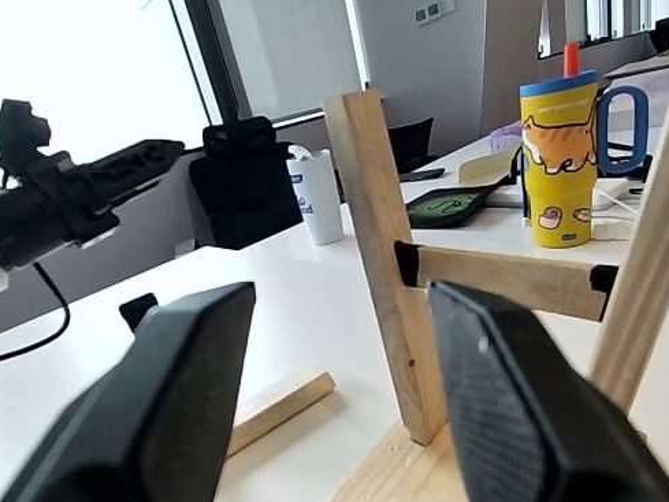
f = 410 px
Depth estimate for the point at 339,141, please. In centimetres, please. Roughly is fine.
25 centimetres

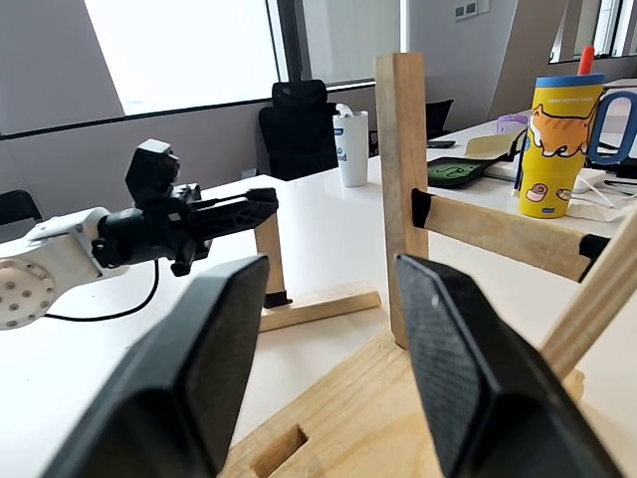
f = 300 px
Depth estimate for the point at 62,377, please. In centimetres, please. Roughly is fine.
29 centimetres

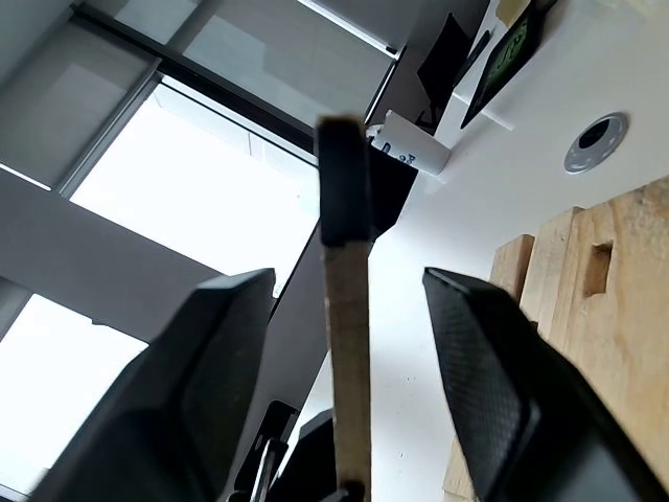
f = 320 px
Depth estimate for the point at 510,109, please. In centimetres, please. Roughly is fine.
52 centimetres

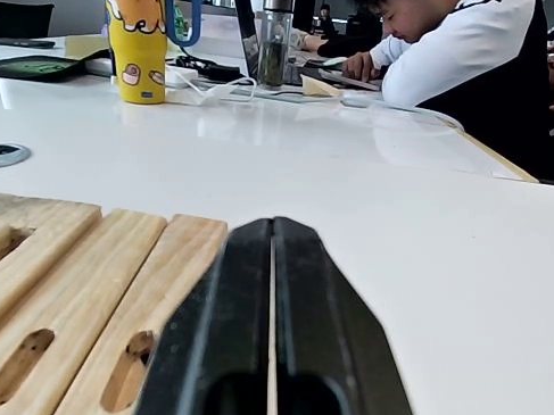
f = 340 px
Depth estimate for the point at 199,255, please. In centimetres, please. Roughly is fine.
17 centimetres

